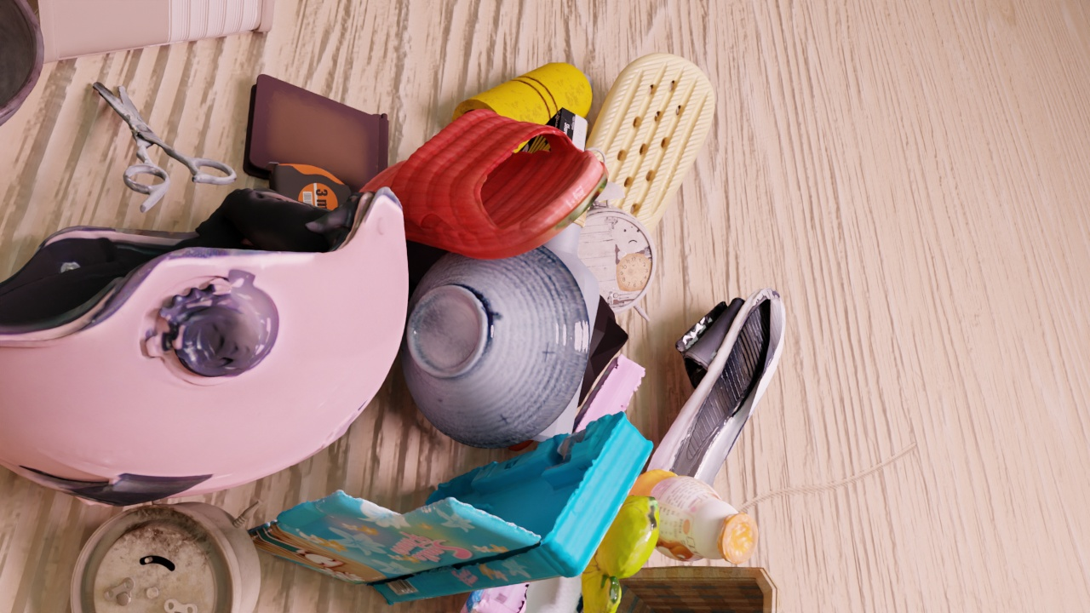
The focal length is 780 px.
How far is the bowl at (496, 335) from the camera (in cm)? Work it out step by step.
Endpoints: (496, 259), (496, 448)
Actual size ≈ 11.4 cm
Size in the image = 448 - 259 = 189 px
Depth = focal length × actual size / size in the image = 780 × 11.4 / 189 = 47.0 cm
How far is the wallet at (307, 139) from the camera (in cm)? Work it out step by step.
Endpoints: (247, 126), (389, 145)
Actual size ≈ 11.7 cm
Size in the image = √((389 - 247)² + (145 - 126)²) = 143 px
Depth = focal length × actual size / size in the image = 780 × 11.7 / 143 = 63.8 cm
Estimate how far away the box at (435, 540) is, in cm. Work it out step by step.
Endpoints: (266, 551), (650, 441)
Actual size ≈ 23.2 cm
Size in the image = √((650 - 266)² + (551 - 441)²) = 399 px
Depth = focal length × actual size / size in the image = 780 × 23.2 / 399 = 45.4 cm
